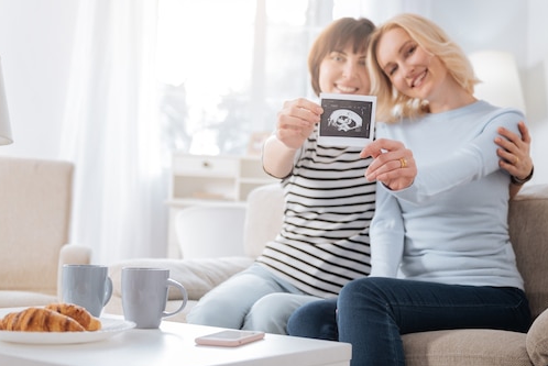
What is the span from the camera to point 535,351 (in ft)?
4.34

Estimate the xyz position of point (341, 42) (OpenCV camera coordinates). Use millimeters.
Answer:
(173, -360, 2014)

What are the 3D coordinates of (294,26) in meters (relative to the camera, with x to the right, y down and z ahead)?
(0.12, -0.91, 4.61)

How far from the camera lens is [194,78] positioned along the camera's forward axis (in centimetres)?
455

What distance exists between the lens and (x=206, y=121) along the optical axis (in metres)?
4.57

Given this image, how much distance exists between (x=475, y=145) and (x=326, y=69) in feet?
1.73

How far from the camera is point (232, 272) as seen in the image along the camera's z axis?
7.29ft

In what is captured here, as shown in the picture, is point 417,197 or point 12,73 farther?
point 12,73

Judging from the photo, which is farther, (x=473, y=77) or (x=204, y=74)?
(x=204, y=74)

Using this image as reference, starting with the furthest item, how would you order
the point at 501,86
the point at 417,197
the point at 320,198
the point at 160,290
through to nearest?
the point at 501,86 → the point at 320,198 → the point at 417,197 → the point at 160,290

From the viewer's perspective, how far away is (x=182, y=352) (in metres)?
1.03

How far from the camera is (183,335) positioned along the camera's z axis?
1.20 metres

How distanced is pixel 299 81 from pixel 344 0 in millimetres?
547

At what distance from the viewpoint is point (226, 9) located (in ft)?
15.0

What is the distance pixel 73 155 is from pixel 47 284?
1.64 meters

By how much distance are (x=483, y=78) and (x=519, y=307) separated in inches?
106

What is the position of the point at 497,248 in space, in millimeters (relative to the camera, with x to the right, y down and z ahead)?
(476, 141, 1664)

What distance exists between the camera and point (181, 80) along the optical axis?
454cm

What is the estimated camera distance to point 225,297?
1.71 m

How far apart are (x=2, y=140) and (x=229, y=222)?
124 cm

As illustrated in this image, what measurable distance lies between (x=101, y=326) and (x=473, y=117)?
3.32 feet

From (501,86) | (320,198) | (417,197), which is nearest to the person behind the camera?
(417,197)

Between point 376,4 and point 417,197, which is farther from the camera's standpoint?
point 376,4
